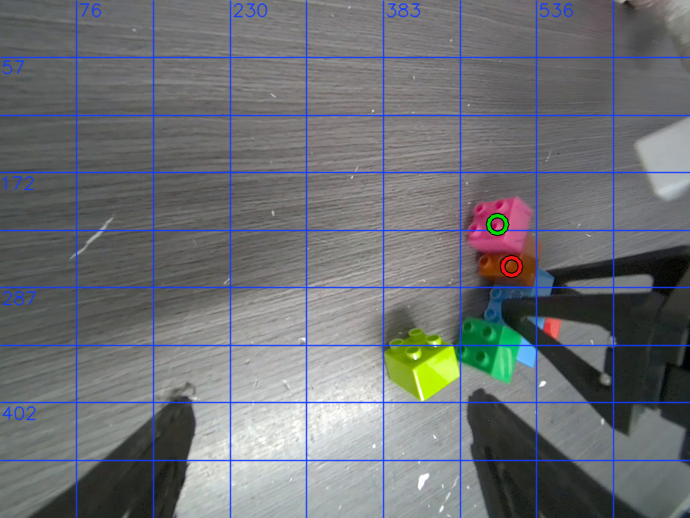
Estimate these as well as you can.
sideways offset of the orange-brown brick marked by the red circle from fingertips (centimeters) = right by 12.7
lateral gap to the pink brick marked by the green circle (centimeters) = right by 11.5
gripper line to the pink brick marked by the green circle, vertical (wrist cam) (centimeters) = up by 1.3
